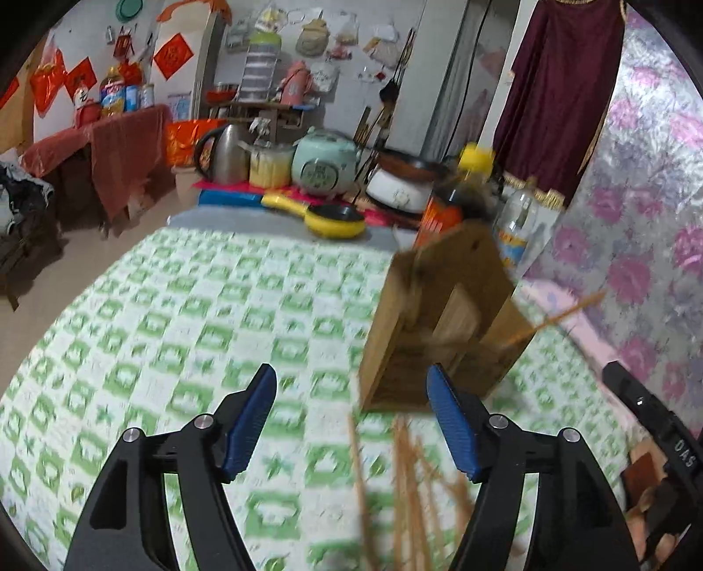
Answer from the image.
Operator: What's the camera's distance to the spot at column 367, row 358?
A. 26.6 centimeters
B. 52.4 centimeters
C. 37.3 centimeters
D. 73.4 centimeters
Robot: A
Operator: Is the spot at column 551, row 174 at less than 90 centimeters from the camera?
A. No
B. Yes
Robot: B
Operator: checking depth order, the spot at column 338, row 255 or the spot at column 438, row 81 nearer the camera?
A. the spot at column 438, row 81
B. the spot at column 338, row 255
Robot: B
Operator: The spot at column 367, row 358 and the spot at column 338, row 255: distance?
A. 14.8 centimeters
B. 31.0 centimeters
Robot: B
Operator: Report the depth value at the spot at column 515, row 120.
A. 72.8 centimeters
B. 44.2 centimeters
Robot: A
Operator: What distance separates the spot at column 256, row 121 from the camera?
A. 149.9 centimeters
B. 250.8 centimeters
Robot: A
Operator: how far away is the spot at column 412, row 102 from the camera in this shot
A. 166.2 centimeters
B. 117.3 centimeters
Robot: A
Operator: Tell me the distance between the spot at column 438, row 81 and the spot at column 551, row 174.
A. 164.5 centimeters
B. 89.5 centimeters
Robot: A
